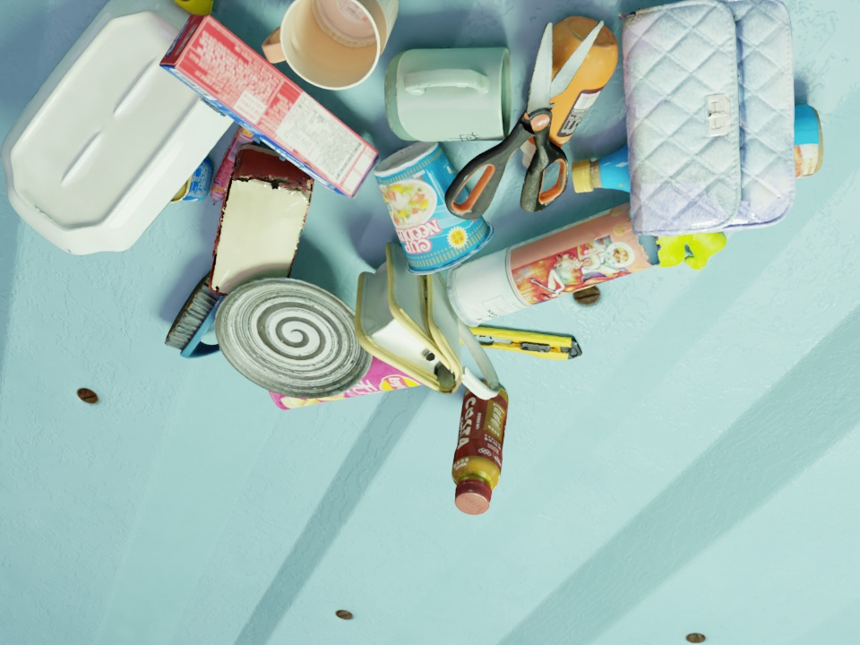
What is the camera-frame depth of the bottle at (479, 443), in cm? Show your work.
Opposite edges: (485, 399), (470, 514)
True span across the line of sight ≈ 13.7 cm
Span in the image = √((485 - 470)² + (514 - 399)²) = 116 px
Focal length ≈ 820 px
Distance = focal length · true span / span in the image = 820 · 13.7 / 116 = 96.8 cm
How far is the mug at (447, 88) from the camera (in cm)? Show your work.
Opposite edges: (384, 95), (510, 95)
True span across the line of sight ≈ 11.2 cm
Span in the image = 510 - 384 = 126 px
Distance = focal length · true span / span in the image = 820 · 11.2 / 126 = 72.9 cm
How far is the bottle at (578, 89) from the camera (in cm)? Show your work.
Opposite edges: (562, 19), (565, 143)
True span across the line of sight ≈ 11.4 cm
Span in the image = √((565 - 562)² + (143 - 19)²) = 124 px
Distance = focal length · true span / span in the image = 820 · 11.4 / 124 = 75.4 cm
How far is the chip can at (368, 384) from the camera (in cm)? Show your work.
Opposite edges: (269, 395), (401, 371)
True span across the line of sight ≈ 16.1 cm
Span in the image = √((401 - 269)² + (395 - 371)²) = 134 px
Distance = focal length · true span / span in the image = 820 · 16.1 / 134 = 98.5 cm
